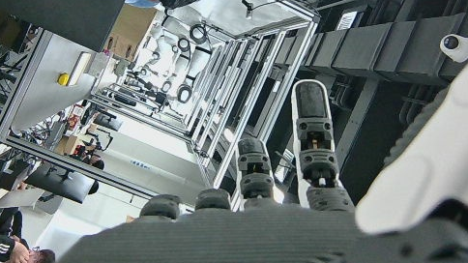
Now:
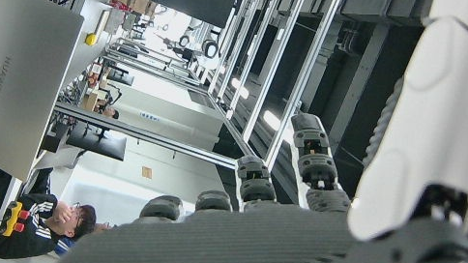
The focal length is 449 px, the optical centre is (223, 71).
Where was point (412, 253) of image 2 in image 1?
on the gripper
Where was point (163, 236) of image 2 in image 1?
on the gripper
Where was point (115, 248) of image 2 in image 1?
on the gripper
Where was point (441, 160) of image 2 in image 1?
on the gripper
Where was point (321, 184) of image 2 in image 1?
on the gripper
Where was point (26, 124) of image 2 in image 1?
out of view
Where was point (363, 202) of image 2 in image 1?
on the gripper
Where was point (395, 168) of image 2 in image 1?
on the gripper
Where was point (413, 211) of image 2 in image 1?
on the gripper
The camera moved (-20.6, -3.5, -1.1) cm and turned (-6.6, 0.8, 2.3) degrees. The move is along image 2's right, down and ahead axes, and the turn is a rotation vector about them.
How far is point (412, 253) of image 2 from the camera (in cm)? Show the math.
Match in image 1: it moves with the camera, so can't triangulate
Estimated depth: about 6.3 cm
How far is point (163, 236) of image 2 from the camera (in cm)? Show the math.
Match in image 1: it moves with the camera, so can't triangulate
Estimated depth: about 8.5 cm
